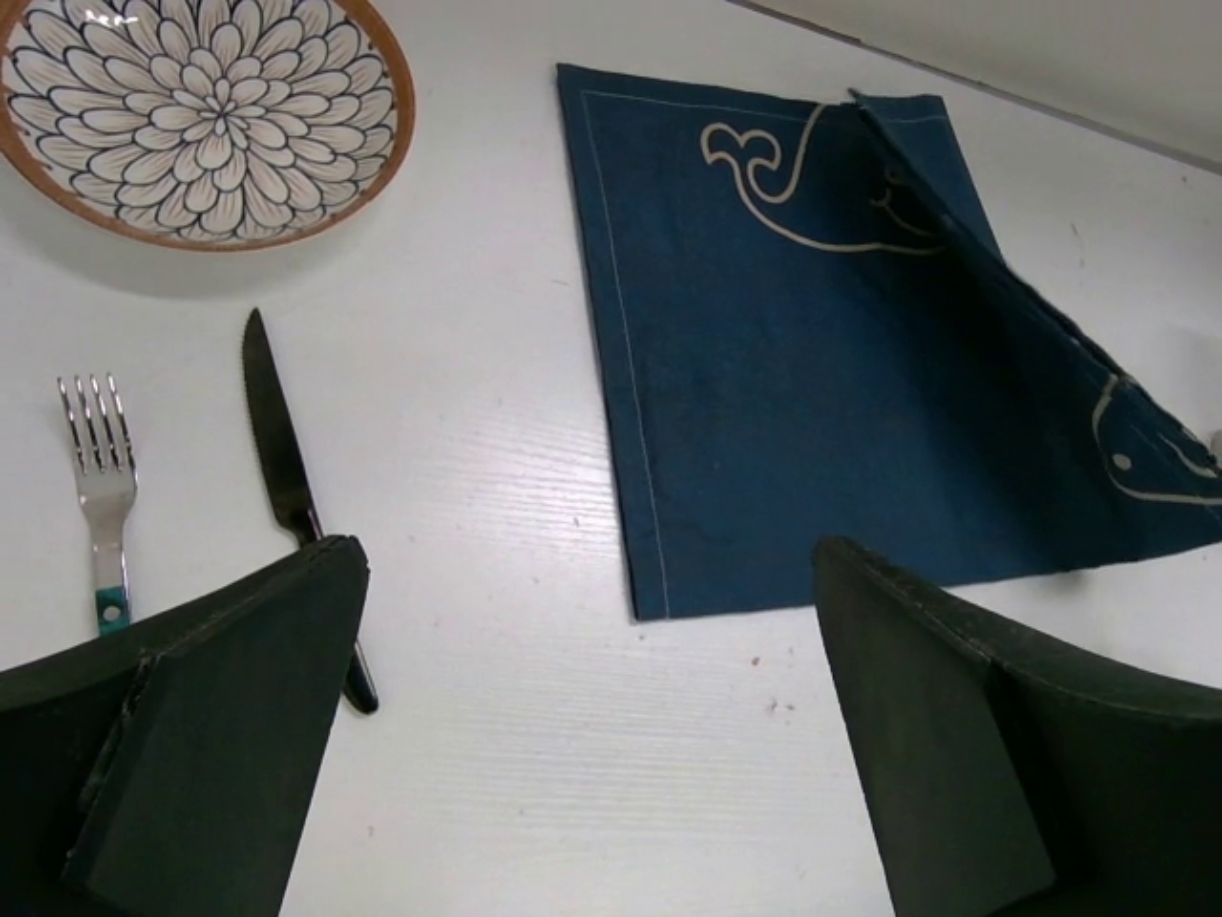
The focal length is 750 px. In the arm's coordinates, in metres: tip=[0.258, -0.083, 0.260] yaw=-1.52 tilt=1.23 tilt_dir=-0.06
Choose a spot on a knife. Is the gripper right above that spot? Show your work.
Knife: pixel (287, 469)
Spot straight below the gripper: (454, 652)
Error right in the picture ~ -0.089 m
Error up in the picture ~ 0.087 m
Picture right, in the arm's axes = (cos(yaw), sin(yaw)) = (cos(-1.52), sin(-1.52)) = (0.051, -0.999)
Picture up, in the arm's axes = (-sin(yaw), cos(yaw)) = (0.999, 0.051)
Move = error right * picture right + error up * picture up = -0.089 * (0.051, -0.999) + 0.087 * (0.999, 0.051) = (0.082, 0.093) m
Target = tip + move = (0.258, -0.083) + (0.082, 0.093) = (0.340, 0.010) m
Distance to move = sqrt(0.082**2 + 0.093**2) = 0.124 m
Lined up (within 0.02 m)? 0.124 >= 0.02, so no
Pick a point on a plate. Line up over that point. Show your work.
Plate: pixel (201, 106)
Spot straight below the gripper: (454, 652)
Error right in the picture ~ -0.158 m
Error up in the picture ~ 0.286 m
Picture right, in the arm's axes = (cos(yaw), sin(yaw)) = (cos(-1.52), sin(-1.52)) = (0.051, -0.999)
Picture up, in the arm's axes = (-sin(yaw), cos(yaw)) = (0.999, 0.051)
Move = error right * picture right + error up * picture up = -0.158 * (0.051, -0.999) + 0.286 * (0.999, 0.051) = (0.278, 0.172) m
Target = tip + move = (0.258, -0.083) + (0.278, 0.172) = (0.536, 0.089) m
Distance to move = sqrt(0.278**2 + 0.172**2) = 0.327 m
Lined up to begin with (within 0.02 m)? 0.327 >= 0.02, so no
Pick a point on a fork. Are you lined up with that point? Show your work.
Fork: pixel (96, 478)
Spot straight below the gripper: (454, 652)
Error right in the picture ~ -0.171 m
Error up in the picture ~ 0.075 m
Picture right, in the arm's axes = (cos(yaw), sin(yaw)) = (cos(-1.52), sin(-1.52)) = (0.051, -0.999)
Picture up, in the arm's axes = (-sin(yaw), cos(yaw)) = (0.999, 0.051)
Move = error right * picture right + error up * picture up = -0.171 * (0.051, -0.999) + 0.075 * (0.999, 0.051) = (0.066, 0.175) m
Target = tip + move = (0.258, -0.083) + (0.066, 0.175) = (0.324, 0.092) m
Distance to move = sqrt(0.066**2 + 0.175**2) = 0.187 m
Lined up (within 0.02 m)? 0.187 >= 0.02, so no
